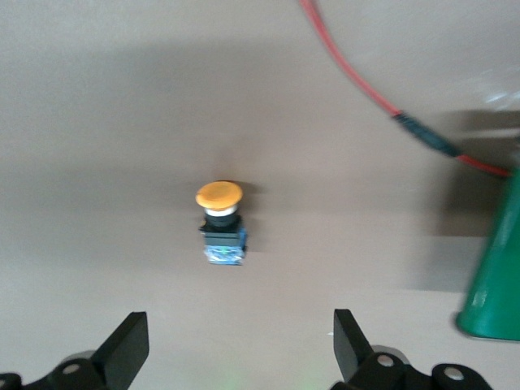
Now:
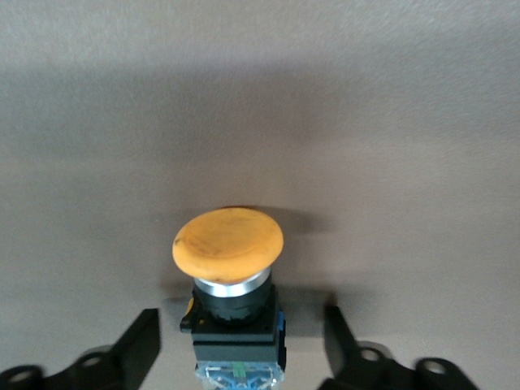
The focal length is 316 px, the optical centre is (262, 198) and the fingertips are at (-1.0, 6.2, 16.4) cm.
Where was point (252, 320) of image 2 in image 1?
[228, 227]
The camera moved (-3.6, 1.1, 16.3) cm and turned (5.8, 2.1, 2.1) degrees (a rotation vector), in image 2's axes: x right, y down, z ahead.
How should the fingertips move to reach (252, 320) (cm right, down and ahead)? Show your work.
Match in image 1: (228, 227)
Lens distortion: small
Without the rotation = (228, 227) rotated by (-5.8, -2.1, -2.1) degrees = (217, 261)
Shift in y = 261 - 320 = -59 px
Pixels from centre = 261 - 198 = 63 px
Depth = (focal length * move down - pixels from centre * move ahead) / shift = (316 * 1.1 - 63 * 16.3) / (-59) = (347.6 - 1026.9) / (-59) = -679.3 / (-59) = 11.5 cm
Right of the camera = (x - centre x) * depth / focal length = (252 - 262) * 11.5 / 316 = -0.4 cm
Down from the camera = (y - centre y) * depth / focal length = (320 - 198) * 11.5 / 316 = 4.4 cm
Offset = (right, down, depth) - fingertips = (-0.4, 4.4, 11.5) - (-1.0, 6.2, 16.4) = (0.6, -1.8, -4.9) cm
Would closing now pinch that exact spot? no
